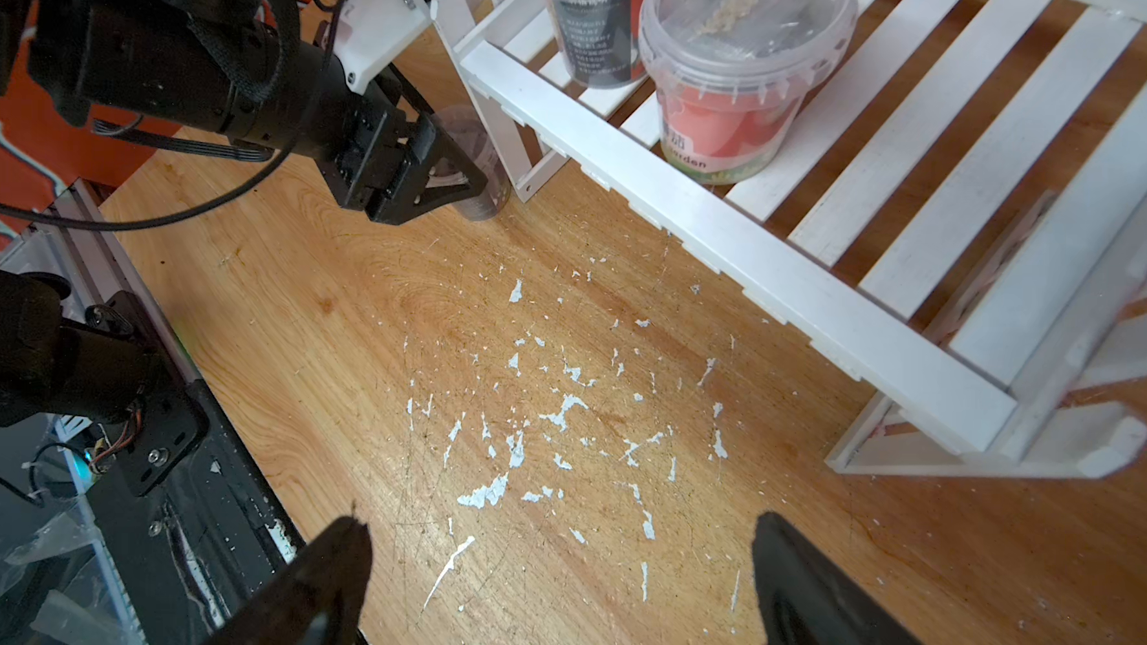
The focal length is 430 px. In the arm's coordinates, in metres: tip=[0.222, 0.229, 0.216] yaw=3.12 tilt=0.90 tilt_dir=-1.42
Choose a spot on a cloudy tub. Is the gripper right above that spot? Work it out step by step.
Cloudy tub: at (487, 142)
Going straight down, the gripper lands at: (624, 514)
Gap right in the picture ~ -0.085 m
Gap up in the picture ~ 0.237 m
Picture right, in the arm's axes = (cos(yaw), sin(yaw)) = (cos(3.12), sin(3.12)) = (-1.000, 0.022)
Picture up, in the arm's axes = (-sin(yaw), cos(yaw)) = (-0.022, -1.000)
Move = gap right * picture right + gap up * picture up = -0.085 * (-1.000, 0.022) + 0.237 * (-0.022, -1.000) = (0.080, -0.239) m
New position = tip + move = (0.222, 0.229) + (0.080, -0.239) = (0.302, -0.010) m
Length of the move = sqrt(0.080**2 + (-0.239)**2) = 0.252 m
Lined up (within 0.02 m)? 0.252 >= 0.02, so no
